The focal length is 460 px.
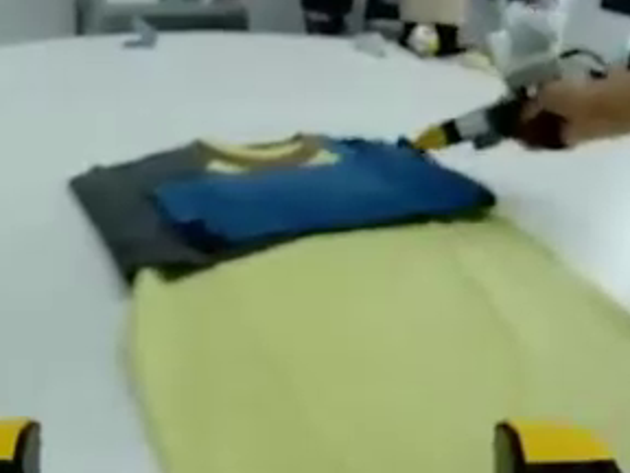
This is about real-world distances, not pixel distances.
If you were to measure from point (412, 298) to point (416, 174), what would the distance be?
18.7cm

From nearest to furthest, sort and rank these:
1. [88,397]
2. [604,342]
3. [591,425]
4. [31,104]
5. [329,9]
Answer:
1. [88,397]
2. [591,425]
3. [604,342]
4. [31,104]
5. [329,9]

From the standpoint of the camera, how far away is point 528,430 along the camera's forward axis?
9.9 centimetres

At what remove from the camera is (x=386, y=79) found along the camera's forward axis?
886 millimetres

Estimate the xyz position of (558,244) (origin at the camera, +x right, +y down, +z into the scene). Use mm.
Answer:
(247, 9, 425)

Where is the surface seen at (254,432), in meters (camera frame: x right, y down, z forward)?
(-0.026, 0.090, 0.198)

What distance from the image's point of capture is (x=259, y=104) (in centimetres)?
60.5

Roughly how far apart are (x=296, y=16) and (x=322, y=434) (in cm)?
225.8

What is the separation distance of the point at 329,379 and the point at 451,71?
1132 mm

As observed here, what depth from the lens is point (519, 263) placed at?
1.216ft

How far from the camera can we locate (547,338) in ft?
0.963

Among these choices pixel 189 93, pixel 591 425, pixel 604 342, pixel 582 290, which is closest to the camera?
pixel 591 425

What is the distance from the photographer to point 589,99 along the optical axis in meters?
0.365

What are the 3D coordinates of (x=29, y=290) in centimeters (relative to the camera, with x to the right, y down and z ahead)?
(-17.2, 3.4, 24.3)

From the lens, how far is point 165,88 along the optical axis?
0.609 m

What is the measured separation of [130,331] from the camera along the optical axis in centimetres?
23.1

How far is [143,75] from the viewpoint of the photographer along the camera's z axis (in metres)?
0.652

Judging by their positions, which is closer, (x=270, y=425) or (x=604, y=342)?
(x=270, y=425)

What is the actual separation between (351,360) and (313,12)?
2631mm

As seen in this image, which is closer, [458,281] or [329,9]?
[458,281]

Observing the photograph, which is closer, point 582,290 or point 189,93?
point 582,290

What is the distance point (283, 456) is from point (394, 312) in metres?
0.128

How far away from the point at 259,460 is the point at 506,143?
25.23 inches
